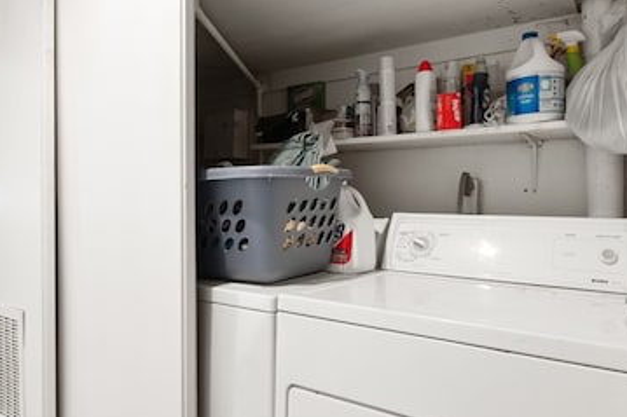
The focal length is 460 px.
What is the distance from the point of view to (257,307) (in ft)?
3.56

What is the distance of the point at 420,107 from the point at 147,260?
96 cm

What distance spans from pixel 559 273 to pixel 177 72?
1.06 metres

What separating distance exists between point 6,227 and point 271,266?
0.96 metres

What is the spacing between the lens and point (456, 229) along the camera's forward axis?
1.34 m

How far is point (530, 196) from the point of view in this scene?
1486mm

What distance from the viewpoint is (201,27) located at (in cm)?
151

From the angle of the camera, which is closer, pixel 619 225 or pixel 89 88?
pixel 619 225

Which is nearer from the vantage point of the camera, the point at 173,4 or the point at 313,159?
the point at 173,4

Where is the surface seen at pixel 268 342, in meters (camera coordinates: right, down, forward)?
(-0.10, 0.30, 1.06)

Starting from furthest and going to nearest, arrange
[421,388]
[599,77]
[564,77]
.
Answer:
1. [564,77]
2. [599,77]
3. [421,388]

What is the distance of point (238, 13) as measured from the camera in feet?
5.05

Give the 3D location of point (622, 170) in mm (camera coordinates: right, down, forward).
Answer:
(897, -112, 1275)

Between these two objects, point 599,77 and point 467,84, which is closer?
point 599,77

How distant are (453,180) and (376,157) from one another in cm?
34

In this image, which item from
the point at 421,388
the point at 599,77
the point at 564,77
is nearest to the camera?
the point at 421,388

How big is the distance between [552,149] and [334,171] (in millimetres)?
746

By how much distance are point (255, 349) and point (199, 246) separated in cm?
38

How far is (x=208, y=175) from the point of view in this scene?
48.5 inches

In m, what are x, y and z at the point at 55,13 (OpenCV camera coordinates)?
(-0.77, -0.59, 1.44)

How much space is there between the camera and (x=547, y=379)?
699 millimetres

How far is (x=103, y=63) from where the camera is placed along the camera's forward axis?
1303 millimetres

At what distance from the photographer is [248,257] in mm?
1204
